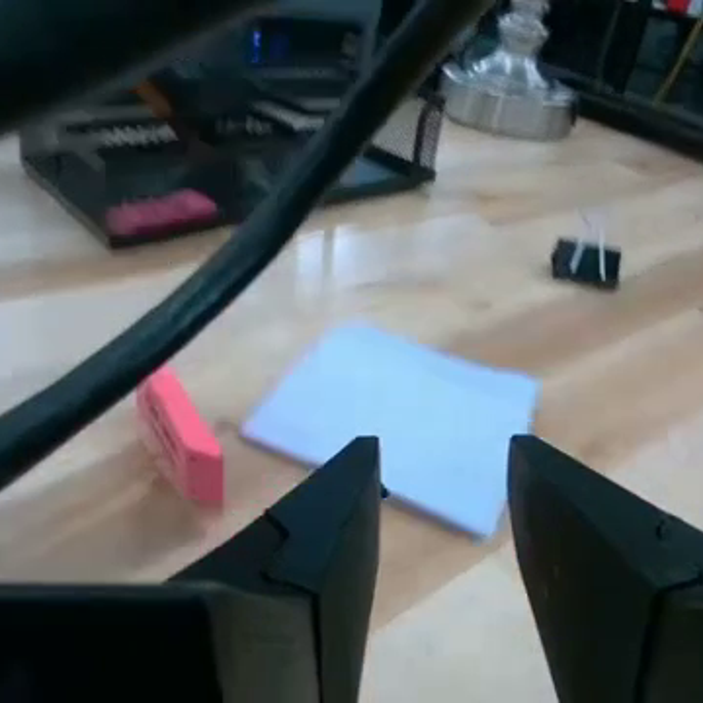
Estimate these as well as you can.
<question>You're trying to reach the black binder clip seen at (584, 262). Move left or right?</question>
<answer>right</answer>
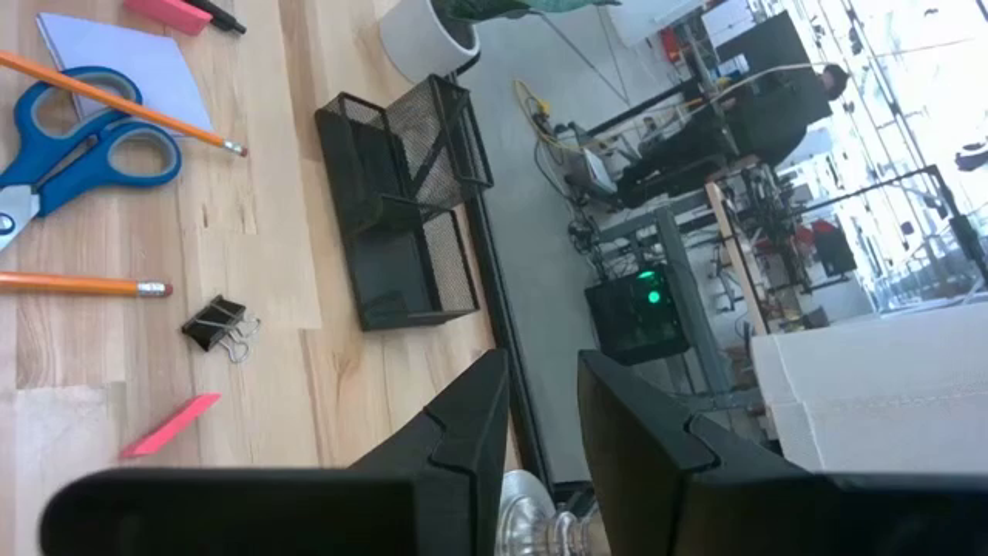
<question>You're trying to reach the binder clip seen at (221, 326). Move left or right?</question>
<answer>left</answer>
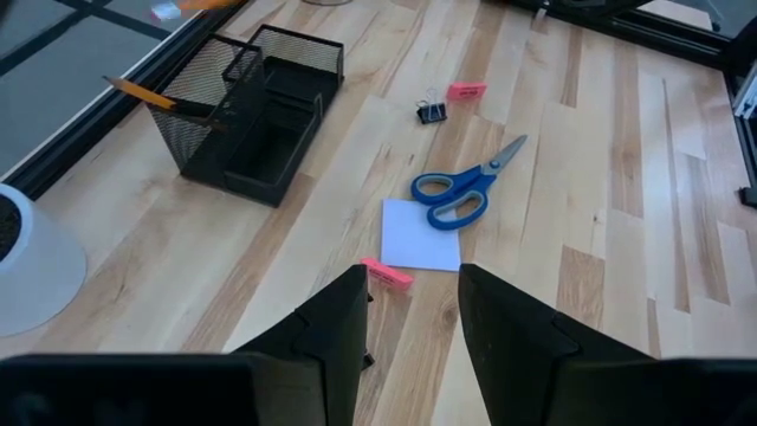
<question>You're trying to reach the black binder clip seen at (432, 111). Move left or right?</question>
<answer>right</answer>
